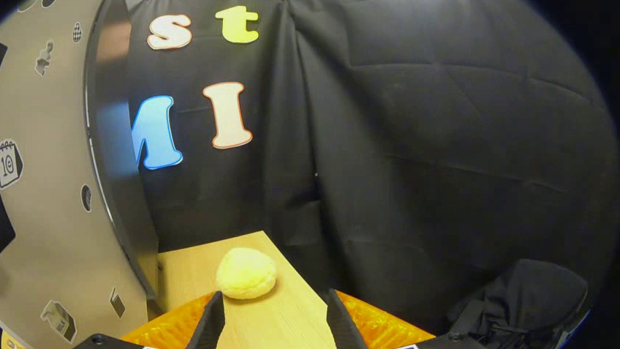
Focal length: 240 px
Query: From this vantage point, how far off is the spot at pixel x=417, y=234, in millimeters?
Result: 707 millimeters
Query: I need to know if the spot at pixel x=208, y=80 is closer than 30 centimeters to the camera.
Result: no
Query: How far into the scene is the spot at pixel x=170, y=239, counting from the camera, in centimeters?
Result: 70.6 centimeters
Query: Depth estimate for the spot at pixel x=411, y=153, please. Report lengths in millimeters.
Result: 690 millimeters
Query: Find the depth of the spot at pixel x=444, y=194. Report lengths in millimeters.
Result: 643 millimeters
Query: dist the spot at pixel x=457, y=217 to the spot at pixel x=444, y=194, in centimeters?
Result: 9.5 centimeters
